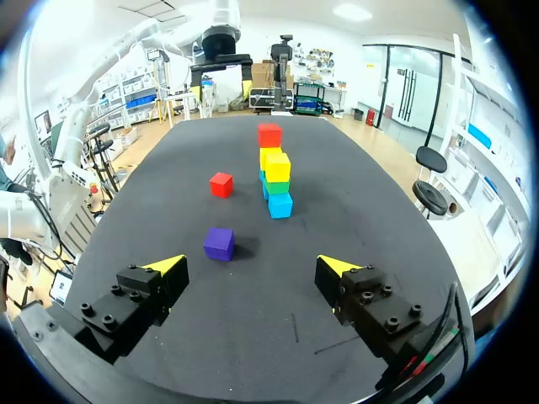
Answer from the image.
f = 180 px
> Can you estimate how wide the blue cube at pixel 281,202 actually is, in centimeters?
My estimate is 3.5 centimeters.
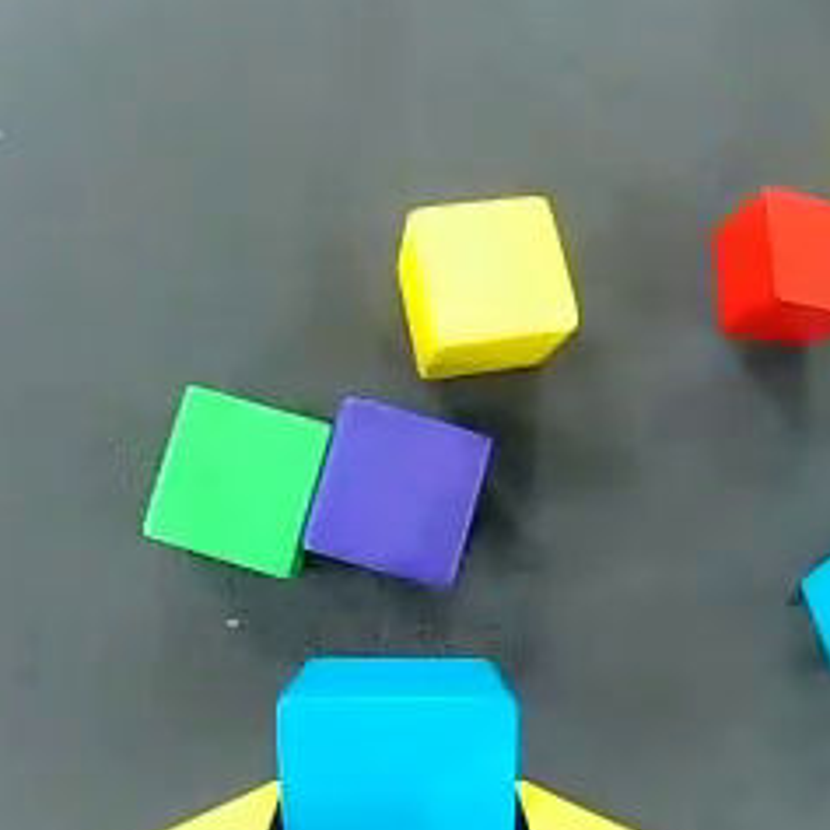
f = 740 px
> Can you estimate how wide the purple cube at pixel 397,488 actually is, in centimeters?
My estimate is 2.8 centimeters.
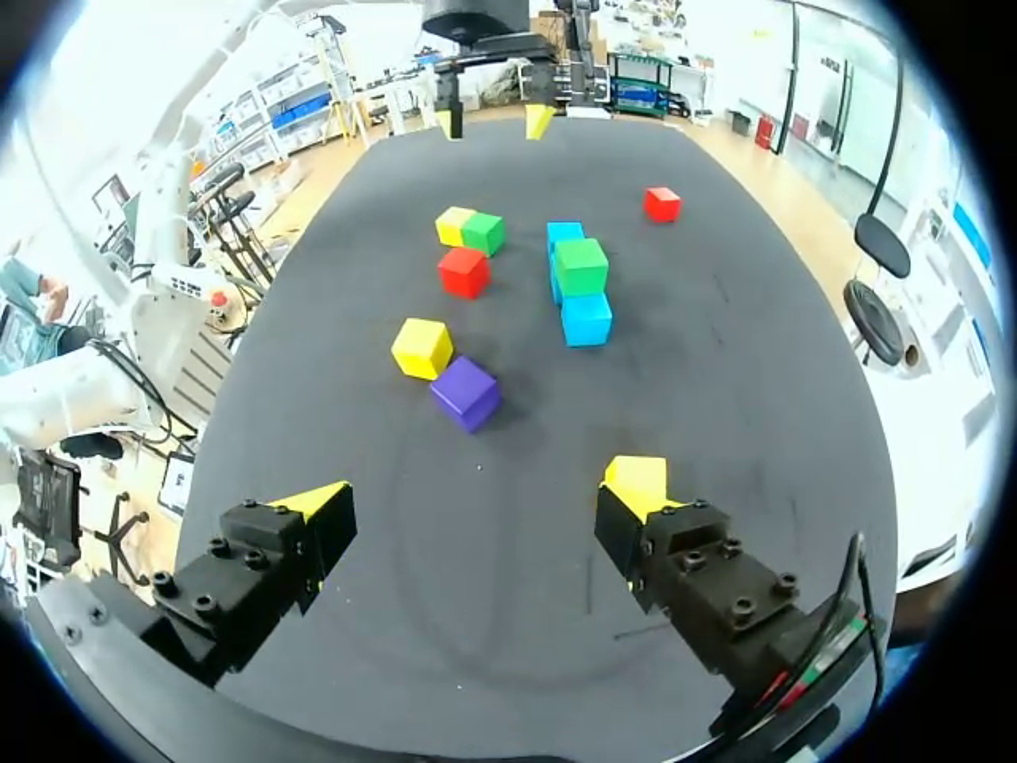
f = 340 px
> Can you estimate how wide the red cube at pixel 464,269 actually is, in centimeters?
My estimate is 4.0 centimeters.
